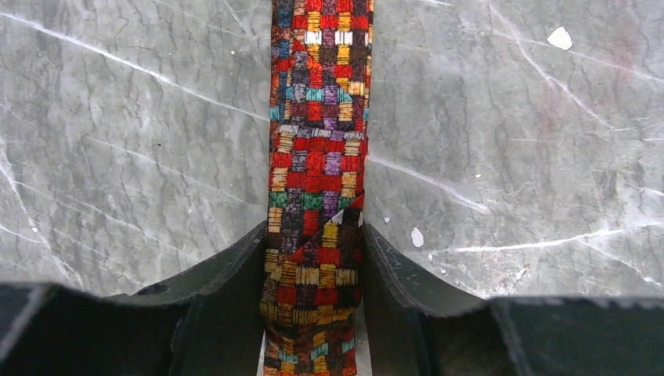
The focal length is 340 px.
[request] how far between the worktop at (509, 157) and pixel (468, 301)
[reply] 10.0 cm.
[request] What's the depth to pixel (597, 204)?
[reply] 14.2 cm.
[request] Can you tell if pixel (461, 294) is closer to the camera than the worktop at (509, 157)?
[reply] Yep.
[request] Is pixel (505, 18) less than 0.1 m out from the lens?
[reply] Nope.
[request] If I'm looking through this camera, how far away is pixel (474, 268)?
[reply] 14.8 cm.
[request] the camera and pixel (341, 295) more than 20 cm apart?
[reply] Nope.
